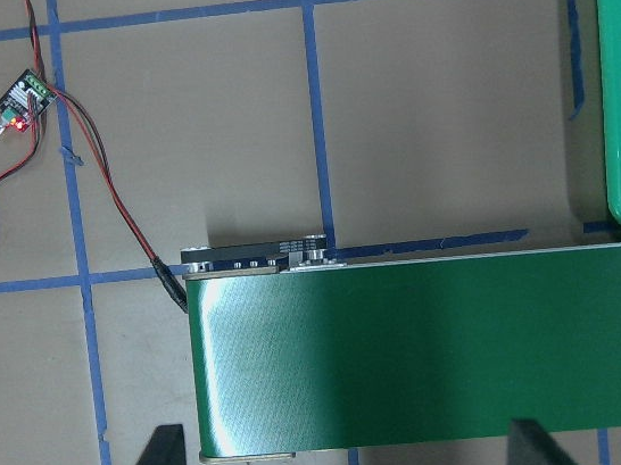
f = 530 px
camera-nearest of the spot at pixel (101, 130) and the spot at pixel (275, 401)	spot at pixel (275, 401)
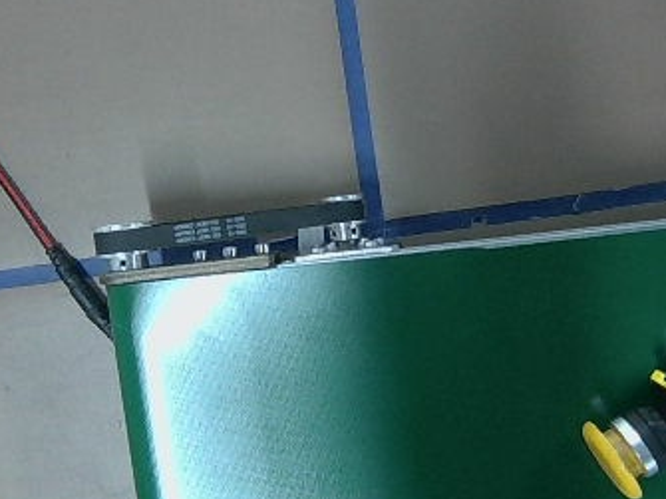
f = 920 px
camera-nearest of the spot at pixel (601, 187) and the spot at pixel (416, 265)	spot at pixel (416, 265)
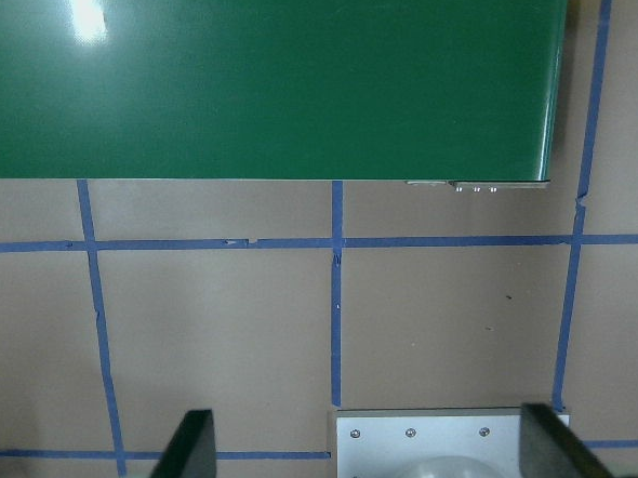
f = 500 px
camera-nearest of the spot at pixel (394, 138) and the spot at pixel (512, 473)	spot at pixel (394, 138)
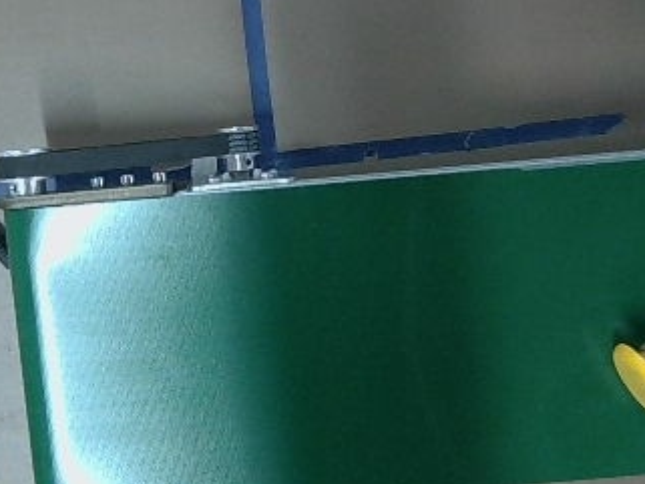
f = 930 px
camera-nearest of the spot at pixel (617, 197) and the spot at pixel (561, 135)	spot at pixel (617, 197)
